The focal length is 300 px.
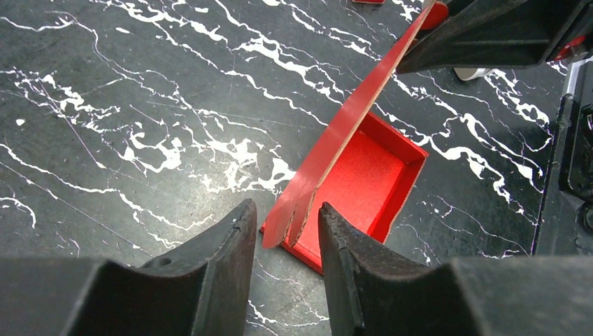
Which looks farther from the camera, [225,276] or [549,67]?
[549,67]

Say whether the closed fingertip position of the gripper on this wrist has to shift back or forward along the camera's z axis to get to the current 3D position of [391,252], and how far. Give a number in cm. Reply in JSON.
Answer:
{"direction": "back", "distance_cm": 6.3}

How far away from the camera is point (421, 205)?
0.265 meters

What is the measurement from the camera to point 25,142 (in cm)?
20.3

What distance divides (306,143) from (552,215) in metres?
0.263

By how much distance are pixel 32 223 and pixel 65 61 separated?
122 mm

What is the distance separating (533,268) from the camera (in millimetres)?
33

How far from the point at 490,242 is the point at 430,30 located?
0.661 ft

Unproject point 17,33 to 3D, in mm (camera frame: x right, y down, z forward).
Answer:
(-204, -102, 223)

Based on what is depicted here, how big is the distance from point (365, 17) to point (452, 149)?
163 mm

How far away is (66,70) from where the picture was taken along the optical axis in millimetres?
224

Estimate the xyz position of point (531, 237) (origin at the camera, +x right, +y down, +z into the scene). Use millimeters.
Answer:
(229, 64, 285)

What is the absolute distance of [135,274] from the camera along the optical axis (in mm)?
41

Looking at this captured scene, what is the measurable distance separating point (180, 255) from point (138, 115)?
182 mm

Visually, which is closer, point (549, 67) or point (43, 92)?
point (43, 92)

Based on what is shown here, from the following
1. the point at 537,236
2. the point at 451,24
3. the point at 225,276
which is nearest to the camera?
the point at 225,276

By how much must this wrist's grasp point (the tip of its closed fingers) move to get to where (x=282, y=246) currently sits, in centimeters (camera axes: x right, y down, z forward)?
(-0.4, 3.8, 7.4)

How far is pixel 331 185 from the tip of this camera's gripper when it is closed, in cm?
10.4

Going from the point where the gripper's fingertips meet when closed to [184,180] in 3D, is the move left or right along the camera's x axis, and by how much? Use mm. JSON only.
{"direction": "left", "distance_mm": 76}

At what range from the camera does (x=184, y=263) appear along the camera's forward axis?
0.237ft

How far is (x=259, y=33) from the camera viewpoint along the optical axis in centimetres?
27.7

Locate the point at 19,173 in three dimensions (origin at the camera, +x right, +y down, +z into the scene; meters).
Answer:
(-0.179, 0.002, 0.197)

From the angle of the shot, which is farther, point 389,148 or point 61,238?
point 389,148

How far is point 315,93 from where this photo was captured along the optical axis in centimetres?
27.2

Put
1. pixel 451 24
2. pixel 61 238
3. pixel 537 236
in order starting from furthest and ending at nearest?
pixel 537 236 → pixel 61 238 → pixel 451 24

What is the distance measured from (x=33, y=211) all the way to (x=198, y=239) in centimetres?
16.8

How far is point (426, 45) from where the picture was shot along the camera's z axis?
0.178 metres
